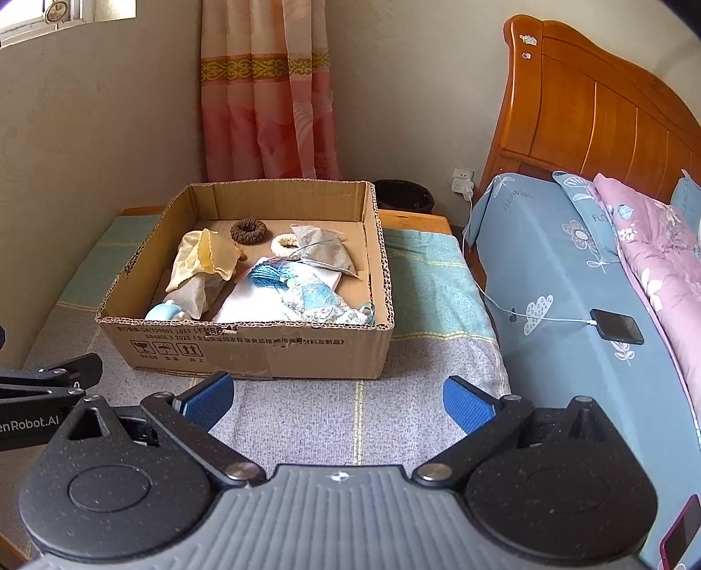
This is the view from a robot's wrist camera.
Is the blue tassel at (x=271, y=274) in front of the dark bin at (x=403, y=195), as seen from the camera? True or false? true
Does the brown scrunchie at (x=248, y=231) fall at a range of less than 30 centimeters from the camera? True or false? false
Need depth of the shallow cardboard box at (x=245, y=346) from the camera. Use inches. Somewhere near 9.8 inches.
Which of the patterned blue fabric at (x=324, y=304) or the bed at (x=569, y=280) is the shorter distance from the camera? The patterned blue fabric is closer.
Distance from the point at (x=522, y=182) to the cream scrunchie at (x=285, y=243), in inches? Best guess: 36.2 inches.
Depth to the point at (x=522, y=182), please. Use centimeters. Around 92.1 centimeters.
